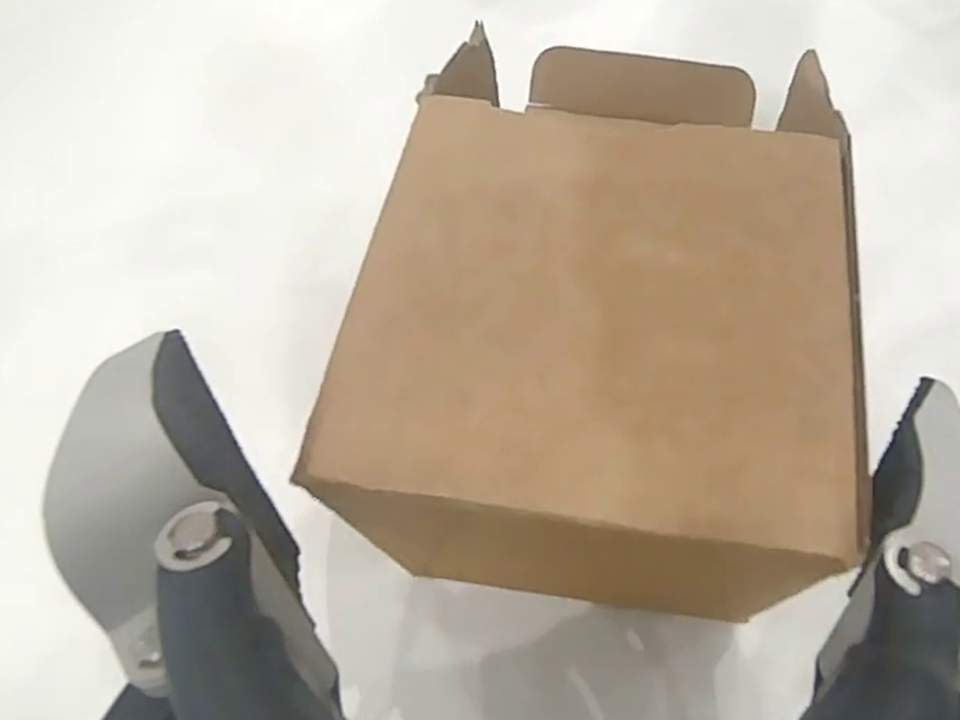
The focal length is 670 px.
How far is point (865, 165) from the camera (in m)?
0.231
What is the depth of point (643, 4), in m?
0.273
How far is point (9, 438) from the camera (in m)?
0.184
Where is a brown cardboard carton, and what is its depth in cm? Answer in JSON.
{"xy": [594, 369], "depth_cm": 10.2}
